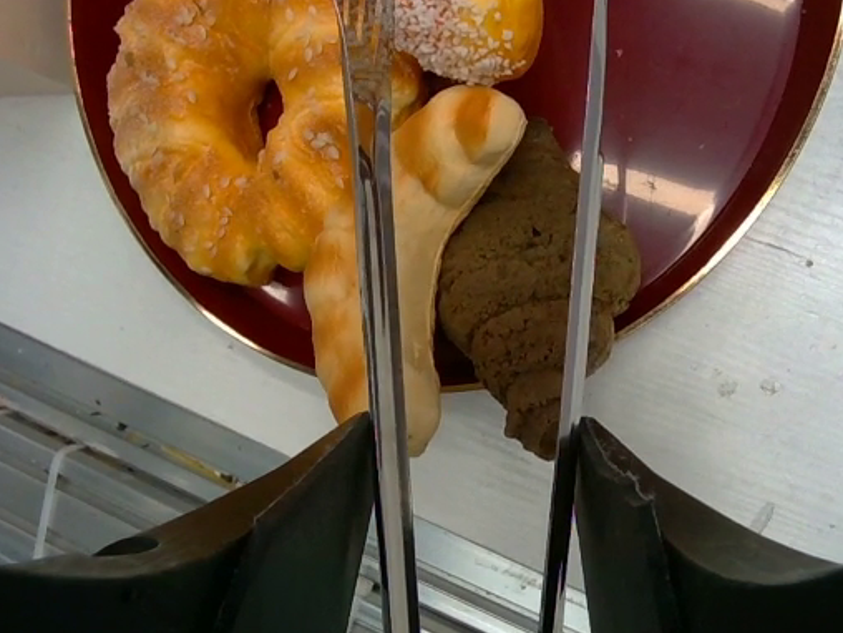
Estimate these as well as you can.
- How much does the wrist need to advance for the fingertips to be even with the round dark-red plate @ column 724, row 39? [mm]
- roughly 159 millimetres
- Is the round dark-red plate @ column 724, row 39 right of the gripper or left of it?
- right
